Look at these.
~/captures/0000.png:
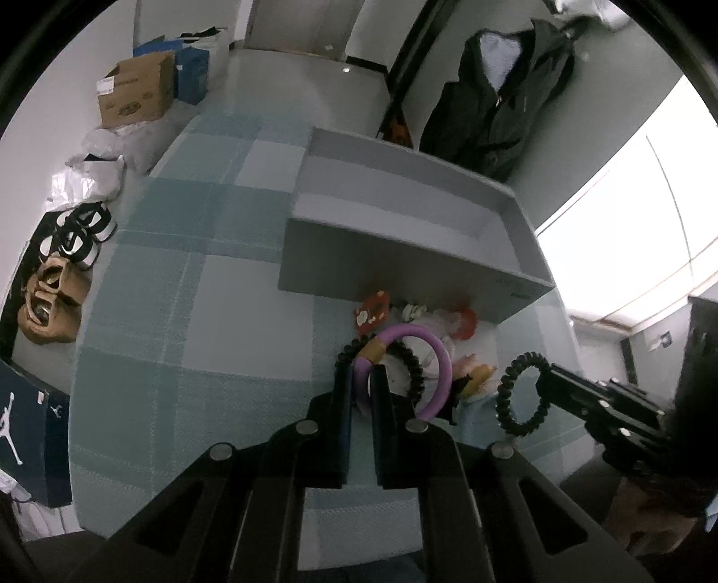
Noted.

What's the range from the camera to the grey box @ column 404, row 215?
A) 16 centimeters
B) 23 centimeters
B
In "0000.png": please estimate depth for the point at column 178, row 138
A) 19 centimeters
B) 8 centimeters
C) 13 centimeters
A
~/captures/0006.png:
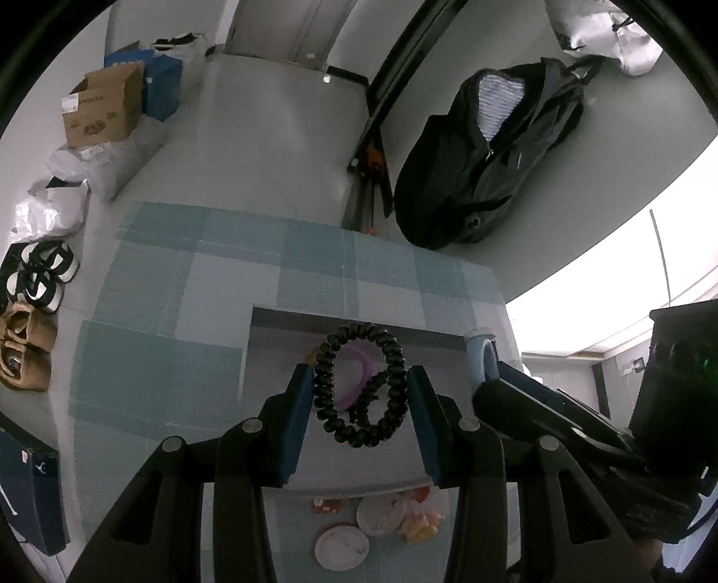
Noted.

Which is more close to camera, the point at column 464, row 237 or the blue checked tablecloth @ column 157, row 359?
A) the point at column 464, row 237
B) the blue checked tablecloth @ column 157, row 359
B
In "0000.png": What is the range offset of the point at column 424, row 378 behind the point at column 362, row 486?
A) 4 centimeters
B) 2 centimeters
A
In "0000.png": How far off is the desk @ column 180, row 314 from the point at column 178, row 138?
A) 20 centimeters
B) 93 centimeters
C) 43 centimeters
A
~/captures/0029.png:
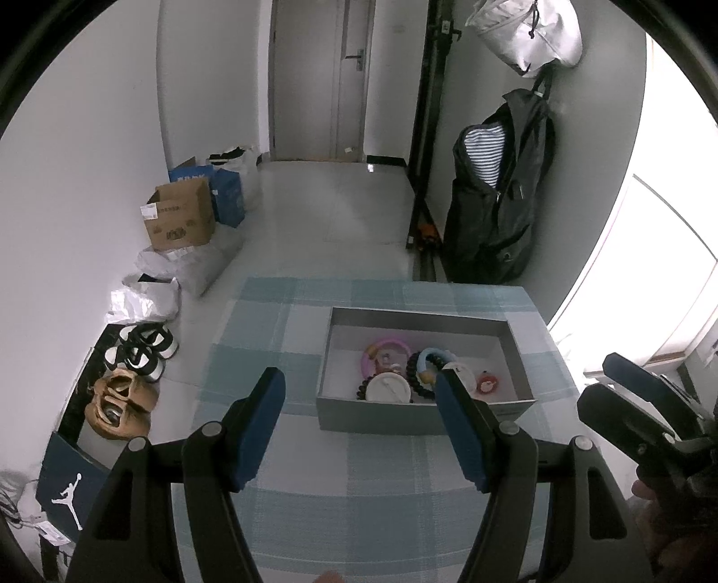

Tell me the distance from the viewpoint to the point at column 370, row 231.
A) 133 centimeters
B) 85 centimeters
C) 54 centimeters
A
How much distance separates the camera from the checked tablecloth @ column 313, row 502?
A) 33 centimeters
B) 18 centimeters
B
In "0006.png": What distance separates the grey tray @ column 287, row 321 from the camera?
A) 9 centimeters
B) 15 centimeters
B
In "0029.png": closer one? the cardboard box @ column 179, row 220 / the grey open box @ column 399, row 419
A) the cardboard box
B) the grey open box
B
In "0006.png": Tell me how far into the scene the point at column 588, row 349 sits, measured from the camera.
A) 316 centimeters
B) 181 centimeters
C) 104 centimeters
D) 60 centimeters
C
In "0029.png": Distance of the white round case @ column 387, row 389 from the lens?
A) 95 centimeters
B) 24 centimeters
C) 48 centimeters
B
